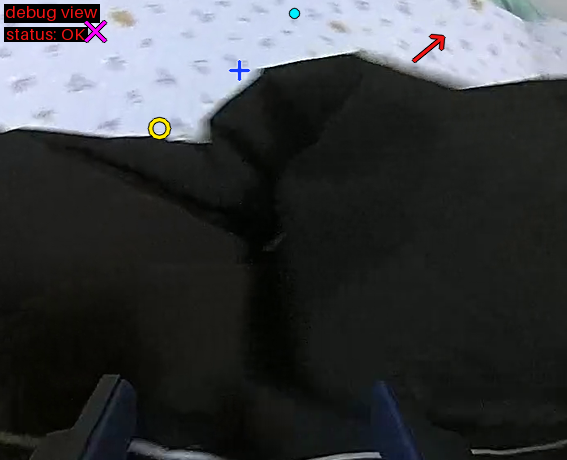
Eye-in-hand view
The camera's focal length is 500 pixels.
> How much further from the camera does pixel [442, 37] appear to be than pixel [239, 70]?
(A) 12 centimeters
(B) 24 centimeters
(A) 12 centimeters
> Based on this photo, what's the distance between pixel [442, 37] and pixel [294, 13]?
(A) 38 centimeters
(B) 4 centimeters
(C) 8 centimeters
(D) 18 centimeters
(D) 18 centimeters
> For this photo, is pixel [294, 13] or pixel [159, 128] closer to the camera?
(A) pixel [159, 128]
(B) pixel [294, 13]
(A) pixel [159, 128]
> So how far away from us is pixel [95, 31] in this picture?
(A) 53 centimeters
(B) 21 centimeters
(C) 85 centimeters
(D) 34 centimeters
(D) 34 centimeters
